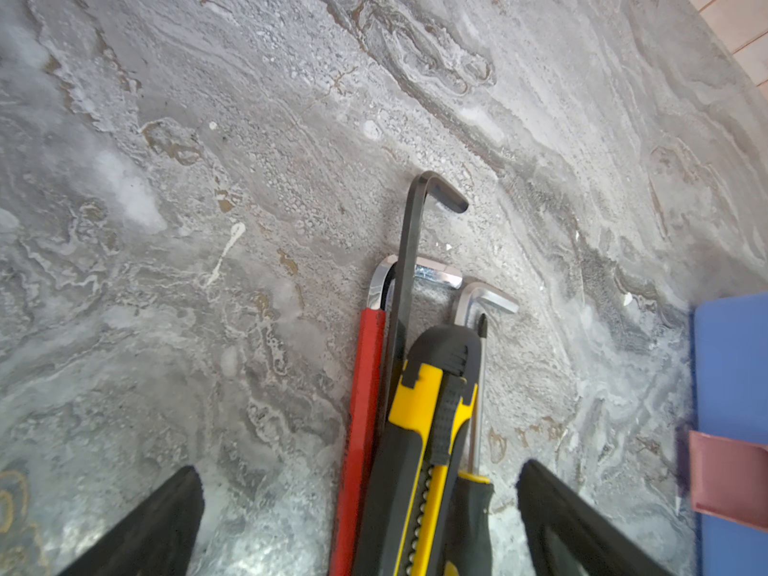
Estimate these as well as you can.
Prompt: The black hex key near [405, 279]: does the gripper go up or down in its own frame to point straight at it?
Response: up

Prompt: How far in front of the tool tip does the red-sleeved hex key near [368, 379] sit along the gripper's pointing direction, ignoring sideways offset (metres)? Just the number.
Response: 0.048

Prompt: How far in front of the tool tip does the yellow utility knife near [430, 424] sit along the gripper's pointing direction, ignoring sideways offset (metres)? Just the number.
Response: 0.032

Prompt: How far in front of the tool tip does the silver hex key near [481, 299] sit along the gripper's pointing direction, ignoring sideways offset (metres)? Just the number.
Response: 0.094

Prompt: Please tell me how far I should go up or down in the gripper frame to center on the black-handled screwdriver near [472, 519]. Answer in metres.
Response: down by 0.060

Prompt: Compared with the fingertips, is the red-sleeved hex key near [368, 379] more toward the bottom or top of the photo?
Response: top

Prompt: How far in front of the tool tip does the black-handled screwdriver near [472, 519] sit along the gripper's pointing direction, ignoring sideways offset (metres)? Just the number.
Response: 0.025

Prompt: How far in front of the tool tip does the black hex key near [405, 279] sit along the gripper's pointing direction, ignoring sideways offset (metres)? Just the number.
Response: 0.072

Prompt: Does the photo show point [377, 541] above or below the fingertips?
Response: below

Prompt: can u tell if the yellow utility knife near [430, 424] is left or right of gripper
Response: right

